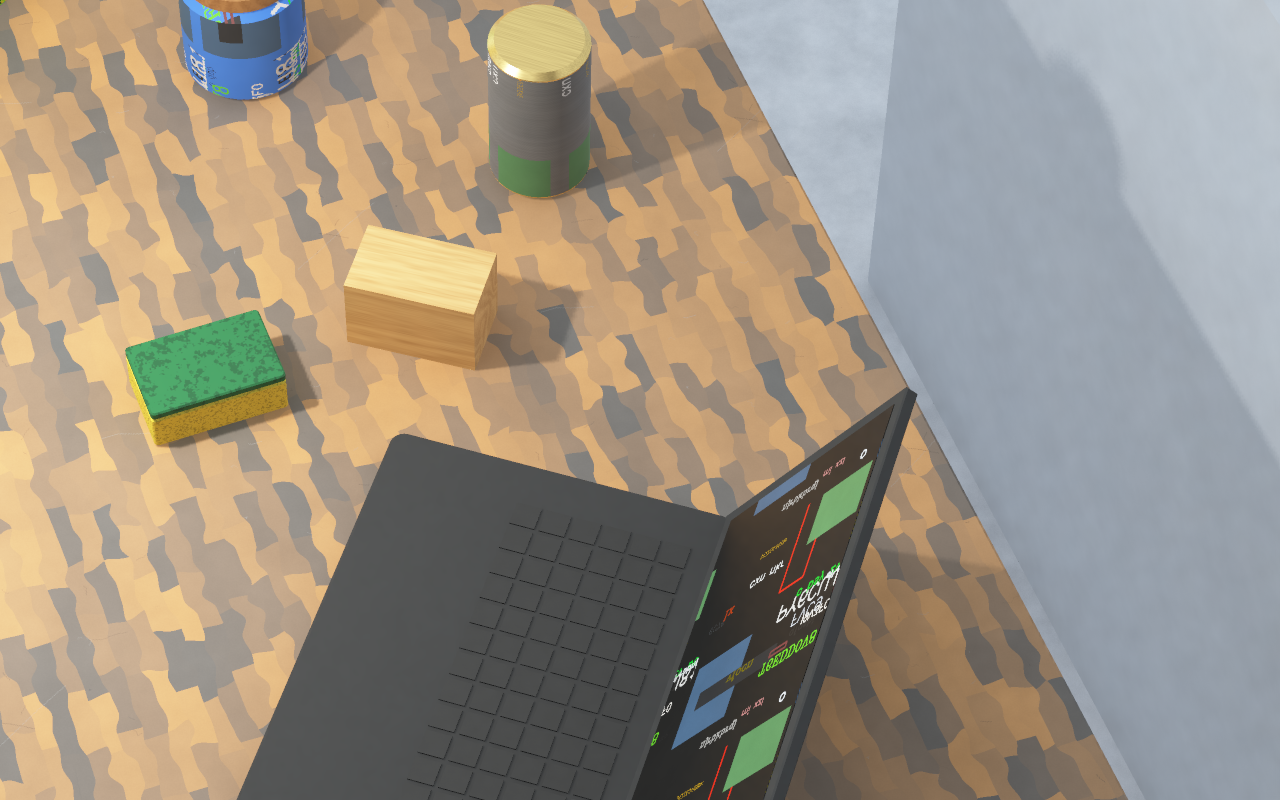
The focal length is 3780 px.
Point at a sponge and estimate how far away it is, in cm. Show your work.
Location: (206, 377)
Opposite edges: (136, 398), (277, 355)
Apparent size = √((277 - 136)² + (398 - 355)²) = 147 px
Real size ≈ 9.1 cm
Depth = focal length × real size / apparent size = 3780 × 9.1 / 147 = 234.0 cm
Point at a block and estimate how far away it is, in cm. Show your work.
Location: (421, 297)
Opposite edges: (346, 280), (495, 314)
Apparent size = √((495 - 346)² + (314 - 280)²) = 153 px
Real size ≈ 9.9 cm
Depth = focal length × real size / apparent size = 3780 × 9.9 / 153 = 244.6 cm
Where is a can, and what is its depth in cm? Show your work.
Location: (539, 100)
Opposite edges: (488, 101), (590, 101)
Apparent size = 590 - 488 = 102 px
Real size ≈ 6.5 cm
Depth = focal length × real size / apparent size = 3780 × 6.5 / 102 = 240.9 cm
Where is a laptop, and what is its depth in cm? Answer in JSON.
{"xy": [574, 633], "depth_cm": 225.3}
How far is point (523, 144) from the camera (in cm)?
242.6
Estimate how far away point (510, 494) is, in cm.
231.4
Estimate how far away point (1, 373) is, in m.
2.38
